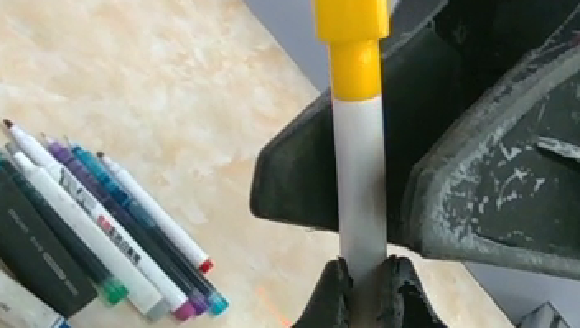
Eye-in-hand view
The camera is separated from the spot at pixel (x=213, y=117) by 48.5 centimeters.
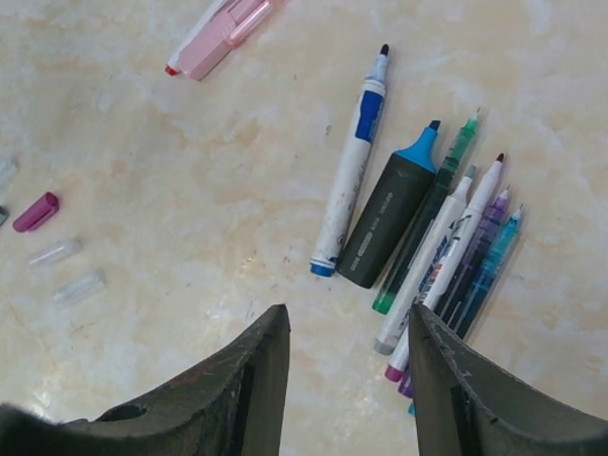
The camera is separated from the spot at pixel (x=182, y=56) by 35.5 centimeters.
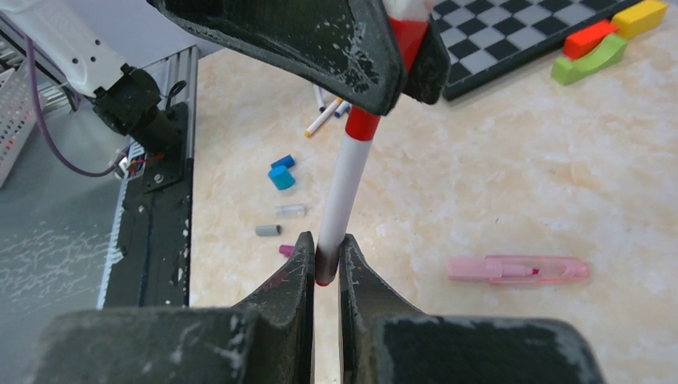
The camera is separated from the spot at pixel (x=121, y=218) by 51.6 centimeters.
